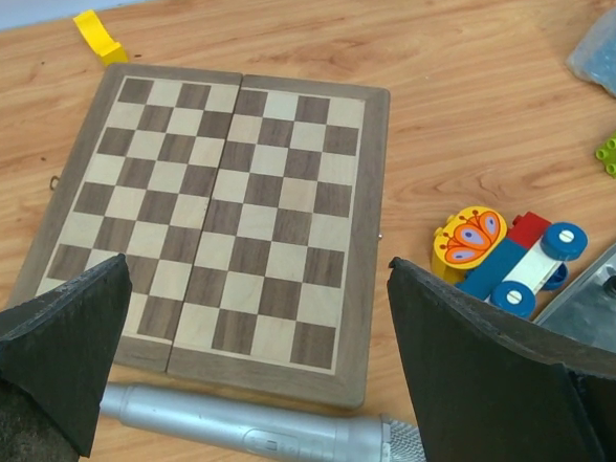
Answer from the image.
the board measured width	285 mm
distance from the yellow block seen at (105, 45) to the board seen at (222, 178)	226 mm
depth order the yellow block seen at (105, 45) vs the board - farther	the yellow block
